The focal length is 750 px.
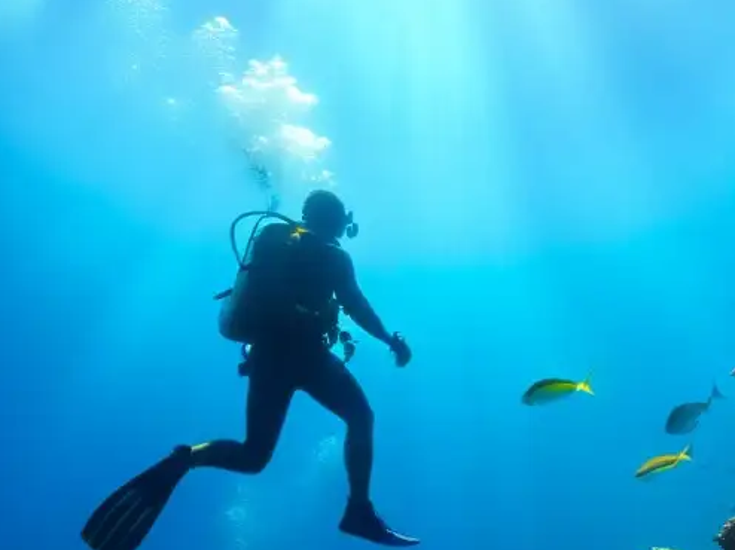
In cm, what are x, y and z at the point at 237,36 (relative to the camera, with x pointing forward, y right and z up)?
(3721, -646, 1193)

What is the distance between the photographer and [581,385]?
24.2ft

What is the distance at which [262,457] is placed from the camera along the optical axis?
6.99 metres

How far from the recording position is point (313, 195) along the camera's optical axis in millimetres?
7799

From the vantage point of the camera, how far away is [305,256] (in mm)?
7250

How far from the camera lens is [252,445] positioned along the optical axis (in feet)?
22.8

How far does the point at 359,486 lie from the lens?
7.14 m

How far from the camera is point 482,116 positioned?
41.9m

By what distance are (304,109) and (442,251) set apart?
22.8 m

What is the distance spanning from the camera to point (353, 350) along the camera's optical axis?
837cm

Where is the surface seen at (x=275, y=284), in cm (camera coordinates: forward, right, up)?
(705, -85, -8)

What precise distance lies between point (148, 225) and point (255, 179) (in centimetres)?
1404

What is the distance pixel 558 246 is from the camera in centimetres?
6059

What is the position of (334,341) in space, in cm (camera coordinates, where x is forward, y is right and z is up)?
(759, -33, -66)
